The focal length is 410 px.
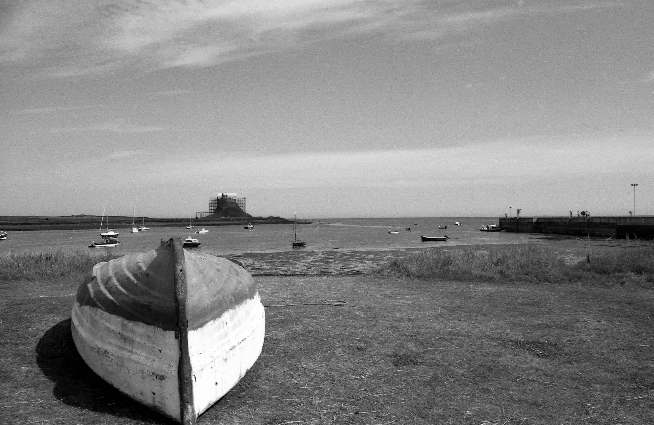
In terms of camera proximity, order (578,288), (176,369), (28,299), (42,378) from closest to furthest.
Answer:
(176,369)
(42,378)
(28,299)
(578,288)

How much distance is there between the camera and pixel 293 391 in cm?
493

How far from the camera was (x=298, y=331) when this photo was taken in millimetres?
7297

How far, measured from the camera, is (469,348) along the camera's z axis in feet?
20.7

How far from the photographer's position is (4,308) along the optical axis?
838 cm

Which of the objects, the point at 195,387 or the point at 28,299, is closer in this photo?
the point at 195,387

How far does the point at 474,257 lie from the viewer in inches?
642

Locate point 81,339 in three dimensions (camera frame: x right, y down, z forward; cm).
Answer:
(-294, 153, 491)

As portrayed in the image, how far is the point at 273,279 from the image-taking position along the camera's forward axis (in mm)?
13742

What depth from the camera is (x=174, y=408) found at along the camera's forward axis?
158 inches

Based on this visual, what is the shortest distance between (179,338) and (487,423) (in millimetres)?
3194

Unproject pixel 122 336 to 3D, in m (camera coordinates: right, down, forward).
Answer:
(-2.17, 1.32, 4.34)

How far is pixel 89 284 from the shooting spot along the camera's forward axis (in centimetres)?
518

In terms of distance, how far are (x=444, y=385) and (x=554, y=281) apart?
384 inches

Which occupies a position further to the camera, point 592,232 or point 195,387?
point 592,232

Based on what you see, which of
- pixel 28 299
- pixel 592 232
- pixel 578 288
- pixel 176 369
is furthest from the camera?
pixel 592 232

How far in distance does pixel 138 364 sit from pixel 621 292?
38.8ft

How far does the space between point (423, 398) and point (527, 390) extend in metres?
1.30

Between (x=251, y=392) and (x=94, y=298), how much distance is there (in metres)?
2.15

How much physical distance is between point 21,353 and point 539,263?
15.3m

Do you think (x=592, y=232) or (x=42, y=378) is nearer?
(x=42, y=378)

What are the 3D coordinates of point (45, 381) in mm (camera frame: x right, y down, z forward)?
(-3457, 2079, 5039)

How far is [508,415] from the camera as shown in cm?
428
